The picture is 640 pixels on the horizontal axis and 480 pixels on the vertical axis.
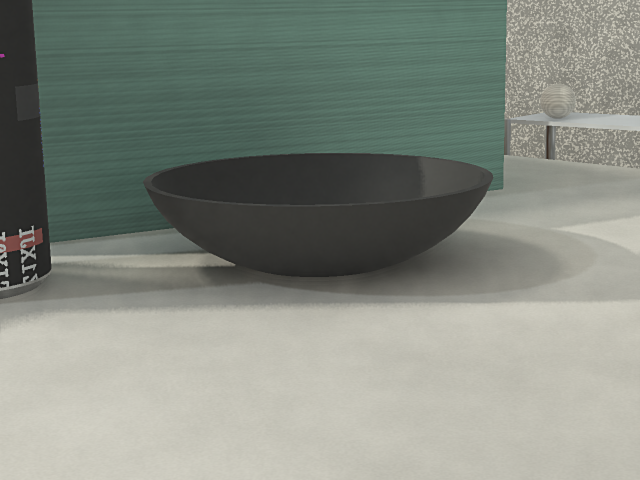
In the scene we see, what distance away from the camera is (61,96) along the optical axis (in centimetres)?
44.1

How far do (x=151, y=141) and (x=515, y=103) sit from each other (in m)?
2.686

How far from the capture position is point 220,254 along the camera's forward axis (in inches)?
14.88

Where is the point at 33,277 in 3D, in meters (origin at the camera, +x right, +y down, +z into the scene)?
(-0.100, 0.013, 0.365)

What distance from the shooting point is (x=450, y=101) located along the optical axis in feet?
1.767

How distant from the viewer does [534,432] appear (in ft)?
0.784

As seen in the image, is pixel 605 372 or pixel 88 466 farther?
pixel 605 372

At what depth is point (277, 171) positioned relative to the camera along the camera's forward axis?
0.464 metres

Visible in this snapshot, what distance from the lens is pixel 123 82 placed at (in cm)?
45.3

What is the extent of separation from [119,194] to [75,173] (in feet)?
0.072

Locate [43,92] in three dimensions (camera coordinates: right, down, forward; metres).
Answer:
(-0.115, -0.061, 0.438)

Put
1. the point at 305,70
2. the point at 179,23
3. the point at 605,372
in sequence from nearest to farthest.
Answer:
the point at 605,372
the point at 179,23
the point at 305,70

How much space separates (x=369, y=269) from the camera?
14.90 inches

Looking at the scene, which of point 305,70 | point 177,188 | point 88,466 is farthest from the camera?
point 305,70

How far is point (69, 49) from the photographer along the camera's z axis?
17.31 inches

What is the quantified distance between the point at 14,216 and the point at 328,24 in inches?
7.90

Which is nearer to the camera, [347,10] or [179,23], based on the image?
[179,23]

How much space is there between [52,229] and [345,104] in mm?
153

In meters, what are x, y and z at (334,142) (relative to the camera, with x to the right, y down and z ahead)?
(0.007, -0.047, 0.509)

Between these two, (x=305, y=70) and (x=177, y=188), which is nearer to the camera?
(x=177, y=188)

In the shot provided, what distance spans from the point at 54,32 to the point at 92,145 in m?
0.050

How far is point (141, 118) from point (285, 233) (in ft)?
0.458

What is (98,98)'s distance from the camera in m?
0.449
